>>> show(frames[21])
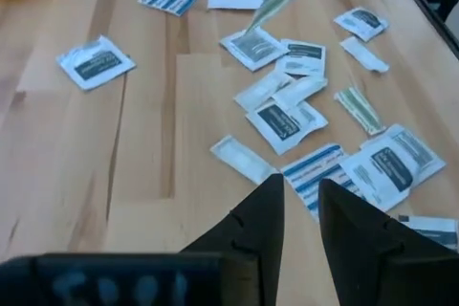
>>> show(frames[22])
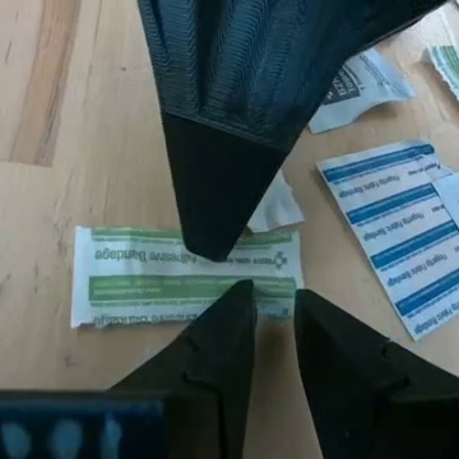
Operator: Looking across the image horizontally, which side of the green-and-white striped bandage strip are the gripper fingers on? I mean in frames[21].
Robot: Left
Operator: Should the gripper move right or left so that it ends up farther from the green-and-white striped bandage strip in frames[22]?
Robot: Right
